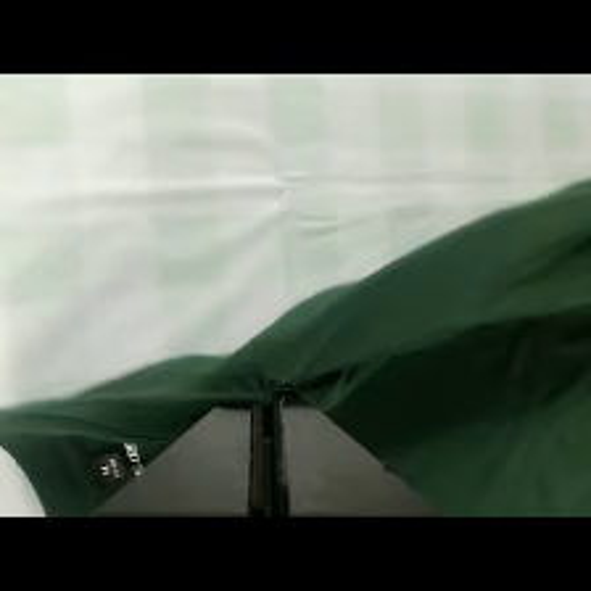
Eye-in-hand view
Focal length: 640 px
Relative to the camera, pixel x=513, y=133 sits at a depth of 47.1 cm.
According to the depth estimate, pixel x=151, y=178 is 34.6 cm from the camera.
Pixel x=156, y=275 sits 34.5 cm from the camera.
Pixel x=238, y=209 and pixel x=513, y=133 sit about 23.4 cm from each other.
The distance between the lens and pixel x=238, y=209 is 36.9 cm.
